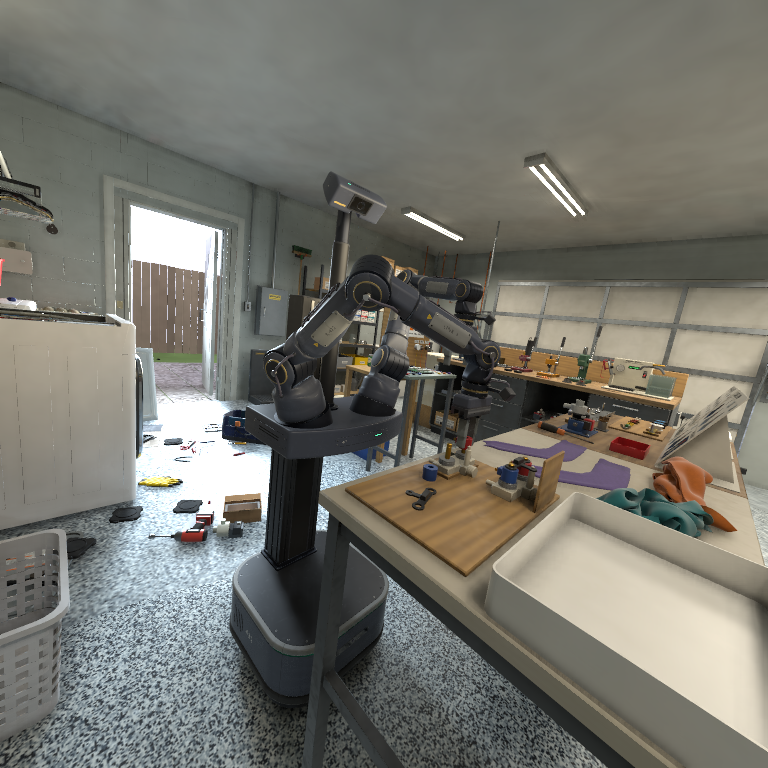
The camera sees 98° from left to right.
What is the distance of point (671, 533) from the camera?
552mm

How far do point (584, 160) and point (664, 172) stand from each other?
0.637 metres

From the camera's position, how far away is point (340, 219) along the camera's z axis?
1003mm

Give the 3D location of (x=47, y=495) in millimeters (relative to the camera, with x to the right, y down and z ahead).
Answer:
(-1680, 557, 1641)

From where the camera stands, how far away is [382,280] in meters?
0.639

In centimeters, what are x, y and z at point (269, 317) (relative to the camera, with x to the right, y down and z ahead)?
(-146.3, -85.0, 419.7)

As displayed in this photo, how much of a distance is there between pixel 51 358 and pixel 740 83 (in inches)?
144.09

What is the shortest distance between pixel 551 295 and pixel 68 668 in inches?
222.48

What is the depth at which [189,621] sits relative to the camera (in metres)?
1.249

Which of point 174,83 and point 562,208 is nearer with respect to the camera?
point 174,83

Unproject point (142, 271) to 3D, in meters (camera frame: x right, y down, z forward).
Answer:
(-4.691, -2.185, 6.382)

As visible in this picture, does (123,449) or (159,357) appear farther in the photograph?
(159,357)

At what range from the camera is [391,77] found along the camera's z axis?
193.2cm

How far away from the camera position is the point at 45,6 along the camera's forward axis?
1.748m

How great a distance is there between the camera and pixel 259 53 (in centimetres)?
188.0

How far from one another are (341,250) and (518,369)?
2.835 m

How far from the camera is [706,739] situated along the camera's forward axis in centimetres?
26.8

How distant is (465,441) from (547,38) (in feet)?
6.622

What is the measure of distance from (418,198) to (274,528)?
3658mm

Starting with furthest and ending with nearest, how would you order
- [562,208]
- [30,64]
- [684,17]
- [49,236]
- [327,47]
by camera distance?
[562,208] > [49,236] > [30,64] > [327,47] > [684,17]

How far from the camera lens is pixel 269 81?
2.100 metres

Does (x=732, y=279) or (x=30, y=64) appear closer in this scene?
(x=30, y=64)

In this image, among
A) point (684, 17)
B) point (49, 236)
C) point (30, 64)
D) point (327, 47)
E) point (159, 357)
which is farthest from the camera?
point (159, 357)
